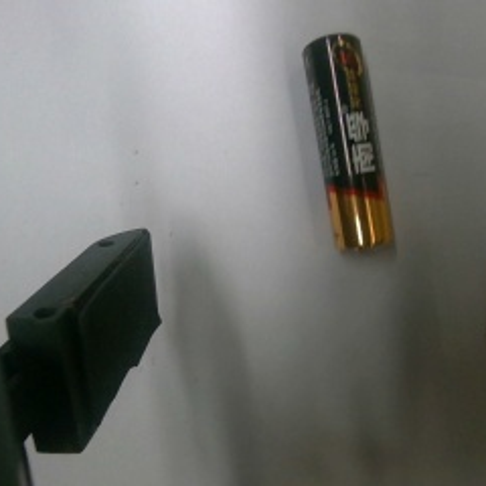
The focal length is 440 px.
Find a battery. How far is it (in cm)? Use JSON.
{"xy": [335, 65], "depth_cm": 9.9}
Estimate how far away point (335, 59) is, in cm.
9.9
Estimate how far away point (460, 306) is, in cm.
12.0
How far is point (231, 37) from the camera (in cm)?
11.1
